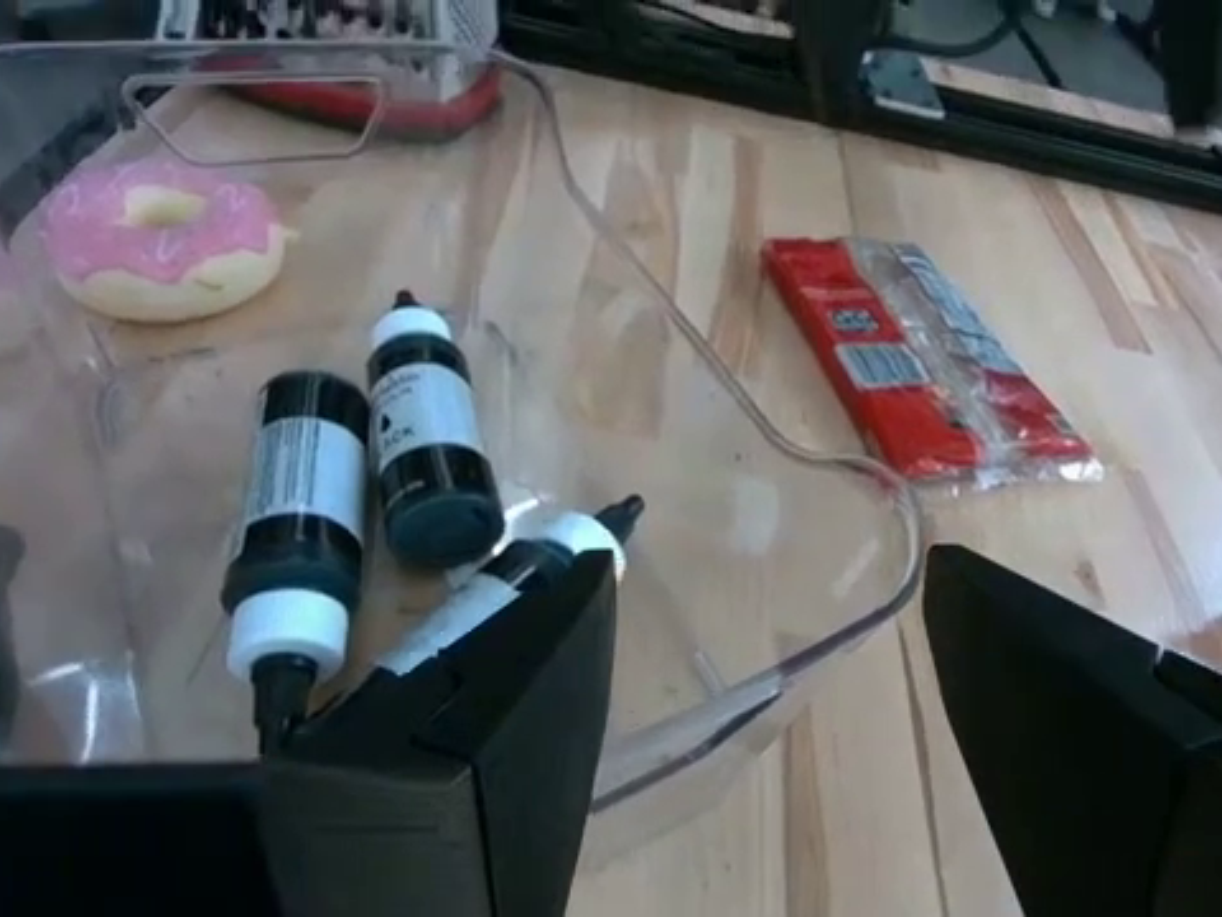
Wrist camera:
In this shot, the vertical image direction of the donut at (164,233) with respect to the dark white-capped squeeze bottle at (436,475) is up.
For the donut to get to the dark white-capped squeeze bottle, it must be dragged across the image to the right.
